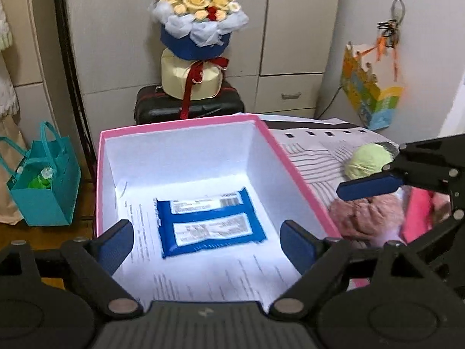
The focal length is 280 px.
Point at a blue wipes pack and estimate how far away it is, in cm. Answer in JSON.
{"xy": [210, 224], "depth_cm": 34.0}
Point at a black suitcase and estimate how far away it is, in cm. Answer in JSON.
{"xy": [188, 106], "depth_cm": 85.2}
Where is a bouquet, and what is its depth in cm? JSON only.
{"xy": [199, 16], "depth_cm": 65.1}
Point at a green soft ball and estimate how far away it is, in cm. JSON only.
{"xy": [369, 161], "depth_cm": 38.6}
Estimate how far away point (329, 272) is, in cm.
7.5
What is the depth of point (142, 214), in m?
0.370
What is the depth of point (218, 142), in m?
0.380
